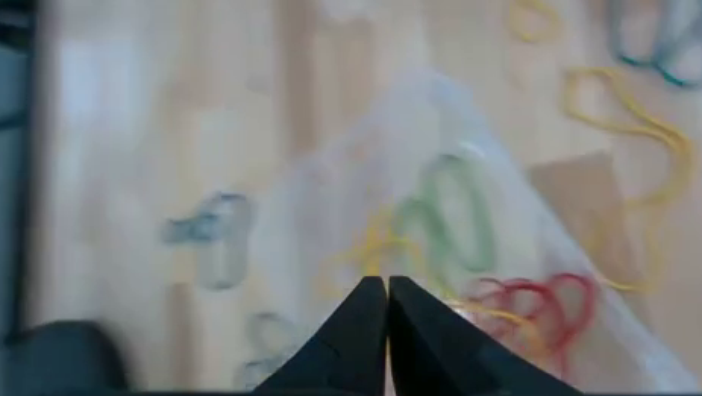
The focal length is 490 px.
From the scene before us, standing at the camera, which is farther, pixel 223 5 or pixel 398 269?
pixel 223 5

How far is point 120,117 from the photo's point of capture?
48.1cm

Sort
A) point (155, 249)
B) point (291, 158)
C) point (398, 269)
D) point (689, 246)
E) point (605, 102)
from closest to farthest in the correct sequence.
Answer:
1. point (689, 246)
2. point (605, 102)
3. point (398, 269)
4. point (291, 158)
5. point (155, 249)

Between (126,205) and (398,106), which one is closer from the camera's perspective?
(398,106)

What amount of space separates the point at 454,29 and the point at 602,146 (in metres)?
0.12

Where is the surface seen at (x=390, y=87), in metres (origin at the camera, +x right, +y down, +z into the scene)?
(0.027, -0.077, 0.347)

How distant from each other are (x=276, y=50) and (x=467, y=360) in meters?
0.37

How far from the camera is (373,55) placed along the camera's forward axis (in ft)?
1.18

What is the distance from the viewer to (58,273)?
0.48 m

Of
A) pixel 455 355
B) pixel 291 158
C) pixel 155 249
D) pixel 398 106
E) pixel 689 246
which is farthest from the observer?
pixel 155 249

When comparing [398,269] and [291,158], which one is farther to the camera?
[291,158]

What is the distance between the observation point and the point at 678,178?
0.26 meters

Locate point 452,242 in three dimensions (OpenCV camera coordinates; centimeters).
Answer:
(6.3, 2.7, 30.4)

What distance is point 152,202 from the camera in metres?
0.44

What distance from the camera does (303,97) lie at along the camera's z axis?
0.38 meters

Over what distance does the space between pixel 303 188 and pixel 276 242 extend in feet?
0.15

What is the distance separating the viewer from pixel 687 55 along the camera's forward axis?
0.874ft

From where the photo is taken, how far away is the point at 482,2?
1.075 feet

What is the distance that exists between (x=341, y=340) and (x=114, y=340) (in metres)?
0.42

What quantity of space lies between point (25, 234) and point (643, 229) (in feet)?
1.82

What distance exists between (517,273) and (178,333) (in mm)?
269

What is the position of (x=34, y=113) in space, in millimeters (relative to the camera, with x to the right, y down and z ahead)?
(-355, -95, 545)

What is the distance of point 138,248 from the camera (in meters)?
0.43
